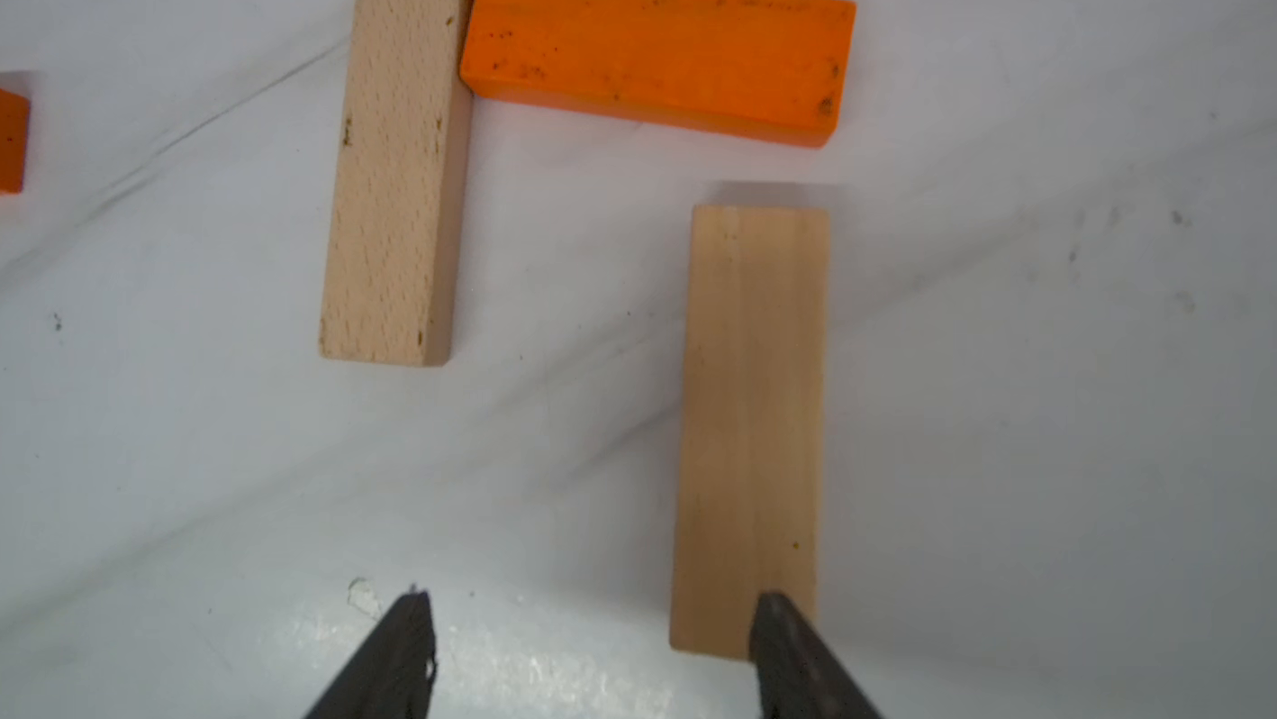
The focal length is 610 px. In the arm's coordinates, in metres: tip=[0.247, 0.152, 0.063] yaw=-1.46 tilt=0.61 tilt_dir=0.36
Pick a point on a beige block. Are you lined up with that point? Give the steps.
Beige block: at (405, 96)
Going straight down, the gripper lands at: (625, 546)
Gap right in the picture ~ -0.053 m
Gap up in the picture ~ 0.101 m
Picture right, in the arm's axes = (cos(yaw), sin(yaw)) = (cos(-1.46), sin(-1.46)) = (0.111, -0.994)
Picture up, in the arm's axes = (-sin(yaw), cos(yaw)) = (0.994, 0.111)
Move = gap right * picture right + gap up * picture up = -0.053 * (0.111, -0.994) + 0.101 * (0.994, 0.111) = (0.095, 0.064) m
Target = tip + move = (0.247, 0.152) + (0.095, 0.064) = (0.342, 0.216) m
Length of the move = sqrt(0.095**2 + 0.064**2) = 0.115 m
Lined up (within 0.02 m)? 0.115 >= 0.02, so no
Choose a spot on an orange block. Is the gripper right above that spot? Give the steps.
Orange block: at (718, 59)
Going straight down, the gripper lands at: (625, 546)
Gap right in the picture ~ 0.023 m
Gap up in the picture ~ 0.105 m
Picture right, in the arm's axes = (cos(yaw), sin(yaw)) = (cos(-1.46), sin(-1.46)) = (0.111, -0.994)
Picture up, in the arm's axes = (-sin(yaw), cos(yaw)) = (0.994, 0.111)
Move = gap right * picture right + gap up * picture up = 0.023 * (0.111, -0.994) + 0.105 * (0.994, 0.111) = (0.107, -0.011) m
Target = tip + move = (0.247, 0.152) + (0.107, -0.011) = (0.354, 0.141) m
Length of the move = sqrt(0.107**2 + (-0.011)**2) = 0.108 m
Lined up (within 0.02 m)? 0.108 >= 0.02, so no
